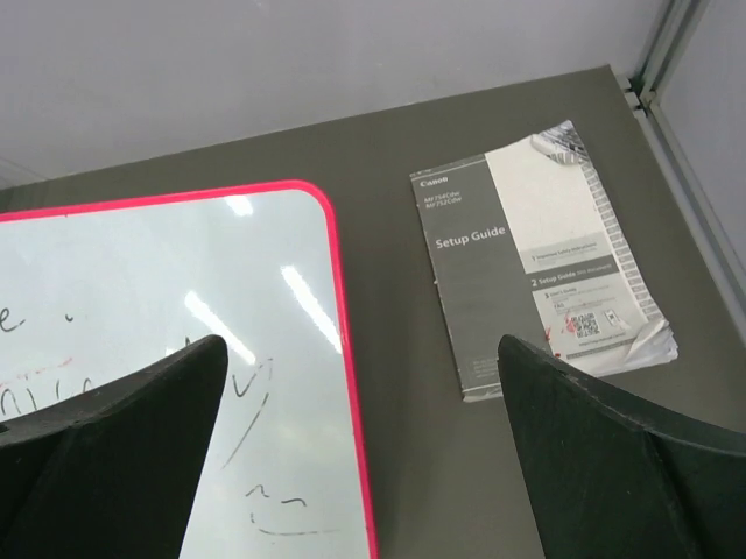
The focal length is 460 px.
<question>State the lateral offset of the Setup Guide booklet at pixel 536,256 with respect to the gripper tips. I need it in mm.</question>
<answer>The TCP must translate sideways to align with the Setup Guide booklet at pixel 536,256, by 165 mm to the right.</answer>
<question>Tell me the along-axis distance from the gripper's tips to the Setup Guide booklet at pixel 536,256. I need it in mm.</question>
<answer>Depth-wise, along the approach, the Setup Guide booklet at pixel 536,256 lies in front of the fingers by 226 mm.</answer>
